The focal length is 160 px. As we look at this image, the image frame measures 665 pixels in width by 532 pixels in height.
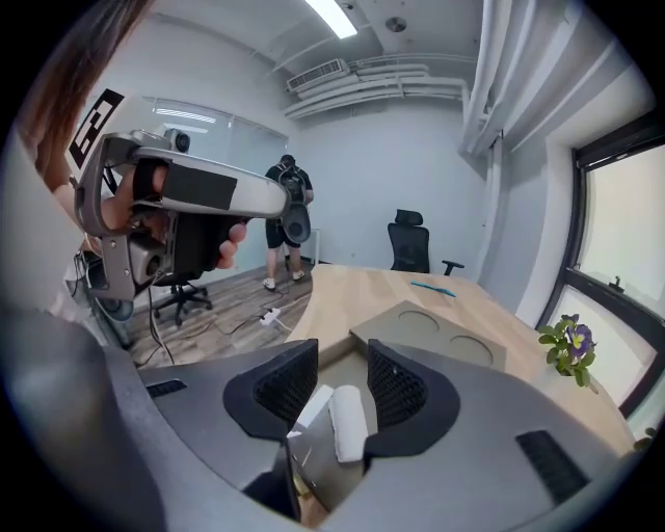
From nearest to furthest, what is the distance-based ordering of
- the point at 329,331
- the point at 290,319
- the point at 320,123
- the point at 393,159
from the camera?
the point at 329,331 → the point at 290,319 → the point at 393,159 → the point at 320,123

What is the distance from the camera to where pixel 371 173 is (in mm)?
2025

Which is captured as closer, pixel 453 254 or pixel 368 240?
pixel 453 254

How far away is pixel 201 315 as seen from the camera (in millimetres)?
1179

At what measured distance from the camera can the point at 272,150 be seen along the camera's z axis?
218.0 cm

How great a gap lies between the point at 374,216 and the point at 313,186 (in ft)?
4.057

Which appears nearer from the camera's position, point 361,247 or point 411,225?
point 411,225

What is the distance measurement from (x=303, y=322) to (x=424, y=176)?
219.2 centimetres

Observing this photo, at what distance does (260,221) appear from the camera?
2.325m

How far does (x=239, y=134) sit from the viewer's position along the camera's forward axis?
1625 millimetres

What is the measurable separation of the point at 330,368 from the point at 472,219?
2214mm

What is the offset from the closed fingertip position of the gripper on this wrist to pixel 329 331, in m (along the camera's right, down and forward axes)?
(-0.013, 0.081, 0.192)

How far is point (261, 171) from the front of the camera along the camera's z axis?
7.075 feet

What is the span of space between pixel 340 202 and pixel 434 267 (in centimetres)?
169.0

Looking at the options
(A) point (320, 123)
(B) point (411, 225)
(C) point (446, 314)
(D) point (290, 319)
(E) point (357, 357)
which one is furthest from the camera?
(A) point (320, 123)

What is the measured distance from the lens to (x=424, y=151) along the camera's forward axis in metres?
1.606

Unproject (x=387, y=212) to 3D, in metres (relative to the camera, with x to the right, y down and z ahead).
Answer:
(0.656, -0.726, 2.062)

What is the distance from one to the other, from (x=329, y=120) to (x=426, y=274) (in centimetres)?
293.8

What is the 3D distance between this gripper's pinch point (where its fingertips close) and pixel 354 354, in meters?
0.169

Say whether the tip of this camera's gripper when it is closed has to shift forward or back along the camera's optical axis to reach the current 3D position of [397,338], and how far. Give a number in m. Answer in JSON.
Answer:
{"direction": "forward", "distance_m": 0.124}

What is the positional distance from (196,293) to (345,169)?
100.83 inches

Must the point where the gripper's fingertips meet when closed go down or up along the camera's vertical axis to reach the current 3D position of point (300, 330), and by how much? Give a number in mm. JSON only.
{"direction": "down", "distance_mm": 78}

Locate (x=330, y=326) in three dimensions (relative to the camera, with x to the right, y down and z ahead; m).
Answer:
(-0.018, 0.130, 0.314)

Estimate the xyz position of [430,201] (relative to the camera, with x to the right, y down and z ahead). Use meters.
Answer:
(1.150, -0.807, 1.742)

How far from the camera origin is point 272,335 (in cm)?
116.2

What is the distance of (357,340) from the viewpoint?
237 millimetres

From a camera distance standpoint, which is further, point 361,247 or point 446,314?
point 361,247
